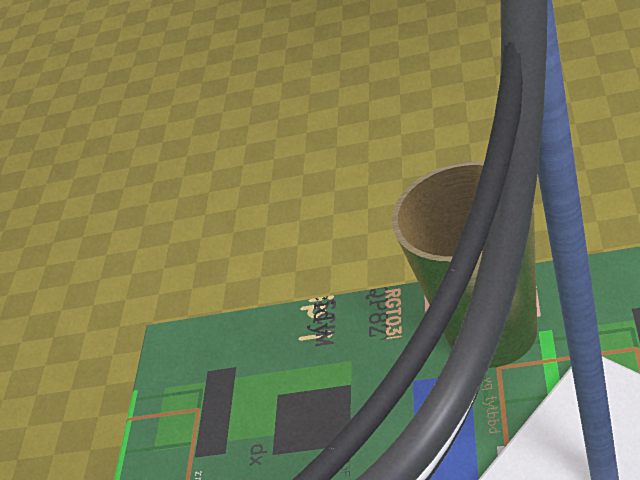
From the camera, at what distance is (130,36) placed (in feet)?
7.548

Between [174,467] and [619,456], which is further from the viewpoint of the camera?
[174,467]

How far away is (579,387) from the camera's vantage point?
0.400m

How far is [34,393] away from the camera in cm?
158.6

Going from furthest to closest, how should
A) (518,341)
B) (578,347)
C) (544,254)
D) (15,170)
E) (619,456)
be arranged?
(15,170), (544,254), (518,341), (619,456), (578,347)

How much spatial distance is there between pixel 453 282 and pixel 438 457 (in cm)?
6.3

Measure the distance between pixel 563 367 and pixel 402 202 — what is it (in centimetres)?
11.9

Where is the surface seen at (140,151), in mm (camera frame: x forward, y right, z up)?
(1970, -345, 170)

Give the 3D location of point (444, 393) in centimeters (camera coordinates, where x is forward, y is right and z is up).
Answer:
(32.5, 3.9, -4.9)

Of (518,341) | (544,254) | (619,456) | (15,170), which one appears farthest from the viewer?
(15,170)

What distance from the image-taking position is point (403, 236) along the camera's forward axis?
497mm

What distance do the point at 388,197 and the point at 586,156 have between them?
321 millimetres

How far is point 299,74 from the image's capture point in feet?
6.585

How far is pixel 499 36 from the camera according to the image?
191.3 centimetres

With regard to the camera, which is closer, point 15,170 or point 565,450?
point 565,450

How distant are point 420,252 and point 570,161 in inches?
6.35

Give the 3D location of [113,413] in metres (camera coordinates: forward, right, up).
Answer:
(1.511, -0.304, -0.256)

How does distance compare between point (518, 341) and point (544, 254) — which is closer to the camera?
point (518, 341)

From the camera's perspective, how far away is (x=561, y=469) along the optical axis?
0.466m

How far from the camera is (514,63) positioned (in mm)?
288

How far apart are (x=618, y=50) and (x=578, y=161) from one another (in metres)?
0.289

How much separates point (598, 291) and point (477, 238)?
0.270 meters

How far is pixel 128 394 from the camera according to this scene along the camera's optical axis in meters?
1.530
